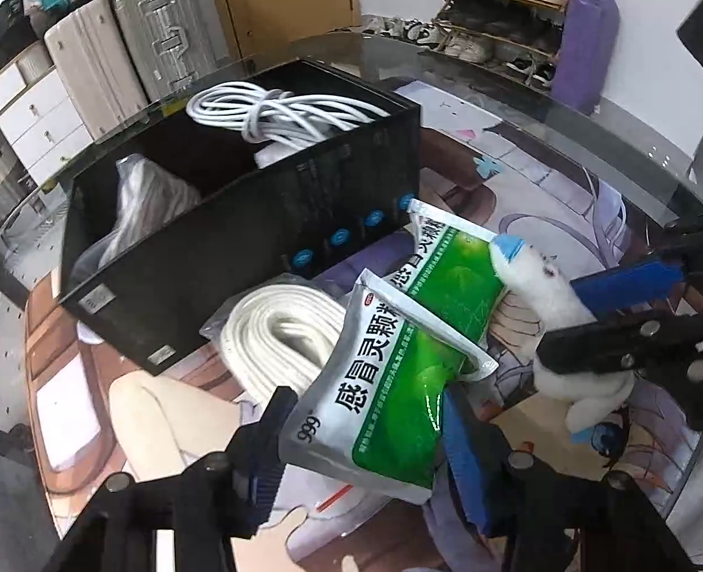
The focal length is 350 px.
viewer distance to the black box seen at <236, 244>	13.9 centimeters
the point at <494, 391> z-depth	13.9 centimeters
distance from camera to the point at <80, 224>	14.5 centimeters
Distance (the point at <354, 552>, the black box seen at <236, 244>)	13.4 centimeters
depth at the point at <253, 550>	10.9 centimeters
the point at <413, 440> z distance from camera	10.8 centimeters
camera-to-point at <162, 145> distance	18.5 centimeters
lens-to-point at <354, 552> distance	10.7 centimeters
